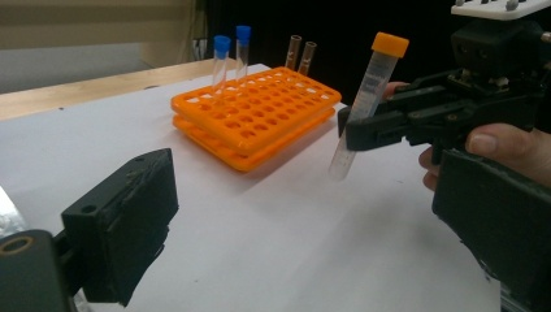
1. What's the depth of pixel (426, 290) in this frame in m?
About 0.247 m
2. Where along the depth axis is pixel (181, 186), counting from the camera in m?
About 0.286 m
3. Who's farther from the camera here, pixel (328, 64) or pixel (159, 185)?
Pixel (328, 64)
